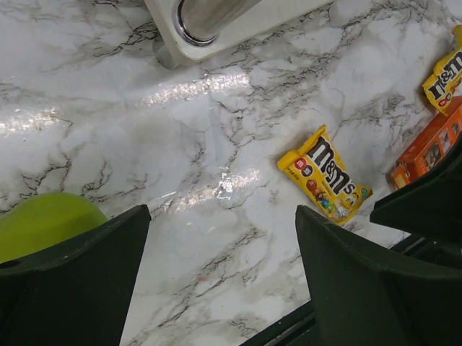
Q: L/R offset to the orange pack @ (430, 147) from the tips in cm? Return JSON. Use signs: + is right.
A: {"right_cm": 28.1}
Q: What is the lateral distance, with direction, from the gripper tips to the green fruit @ (48, 219) in cm? Return JSON. Count right as positive.
A: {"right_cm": -9.5}
Q: Please estimate how far the yellow packet @ (315, 166) lies ahead of the gripper tips along its pointing axis. (in cm) Return JSON.
A: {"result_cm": 11.3}
Q: Compared with the jaws, is the yellow packet @ (315, 166) on the left or the right? Return JSON.
A: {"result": "right"}
Q: Let me know the depth of the green fruit @ (48, 219). (in cm) Return JSON.
A: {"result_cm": 15.4}
